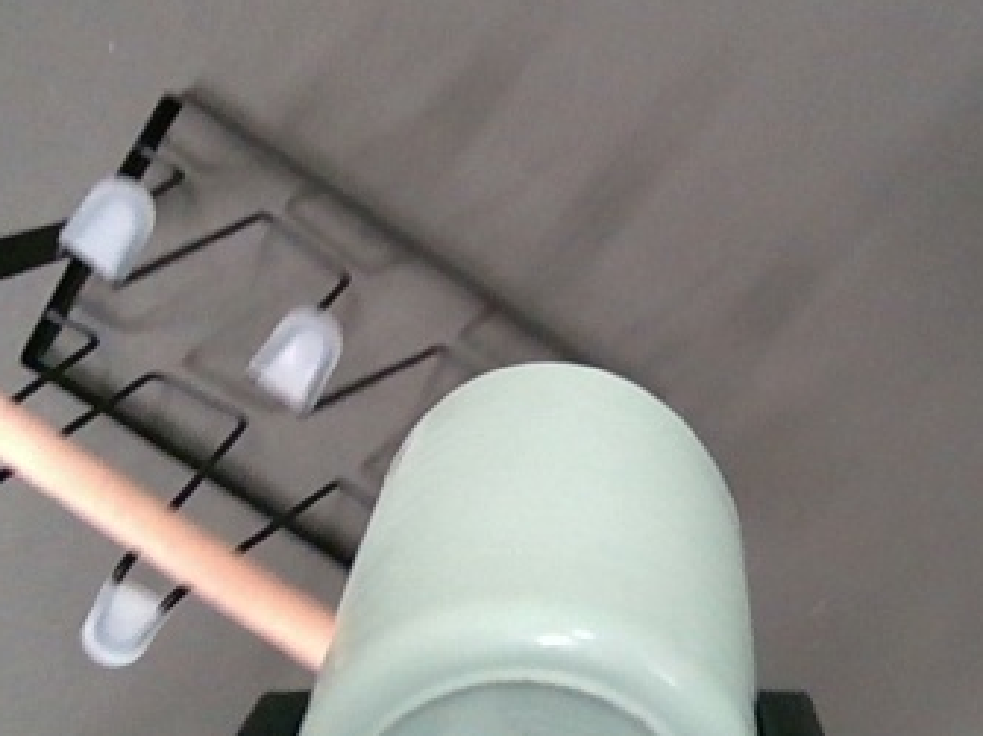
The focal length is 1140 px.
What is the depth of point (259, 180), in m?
0.452
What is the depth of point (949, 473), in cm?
47.8
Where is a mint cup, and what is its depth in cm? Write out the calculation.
Position in the image: (535, 655)
Opposite edges: (312, 702), (752, 702)
Size in the image = 752 - 312 = 440 px
Physical size: about 5.1 cm
Depth = focal length * physical size / size in the image = 1140 * 5.1 / 440 = 13.2 cm
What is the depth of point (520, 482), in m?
0.157
